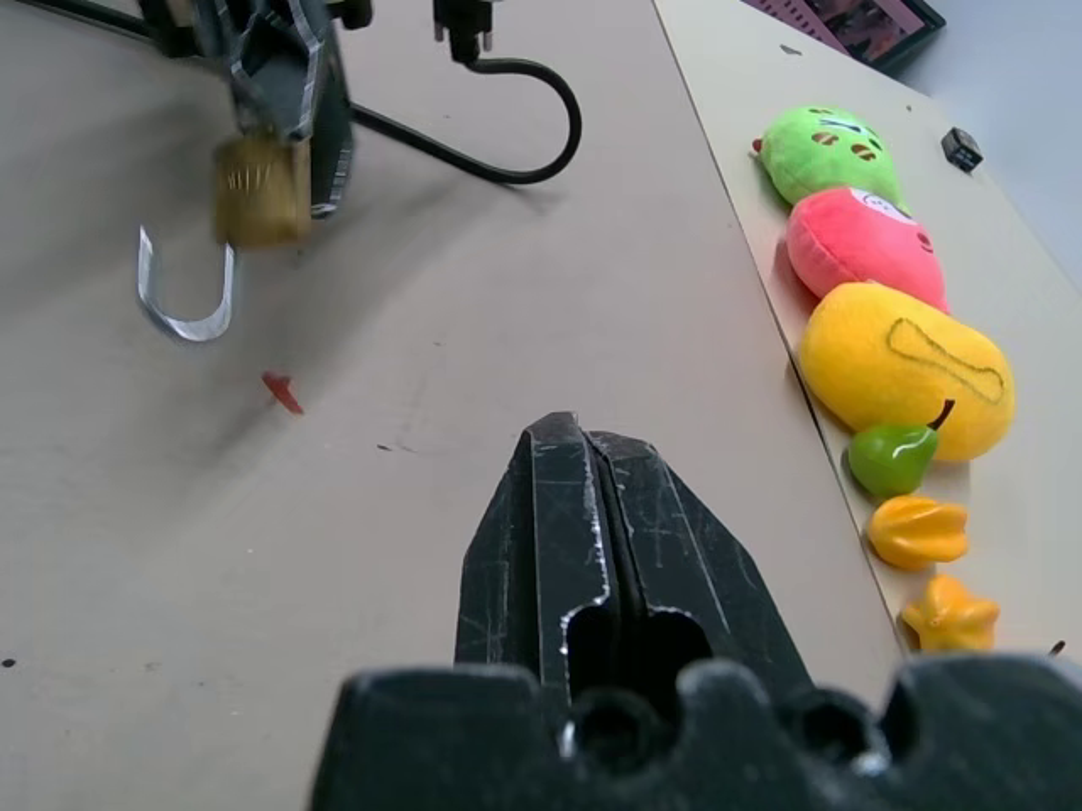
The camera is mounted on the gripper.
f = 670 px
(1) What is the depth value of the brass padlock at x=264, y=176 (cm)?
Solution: About 14.0 cm from the camera.
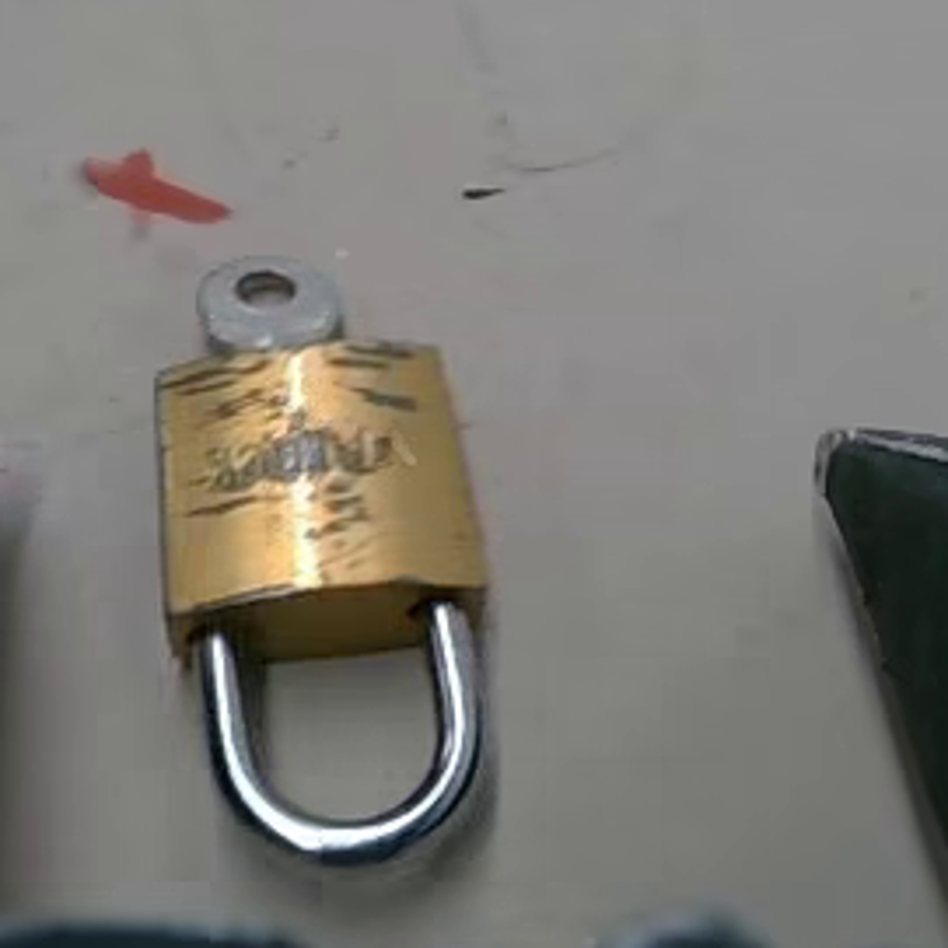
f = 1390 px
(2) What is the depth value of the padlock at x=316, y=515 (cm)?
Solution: About 10.3 cm from the camera.
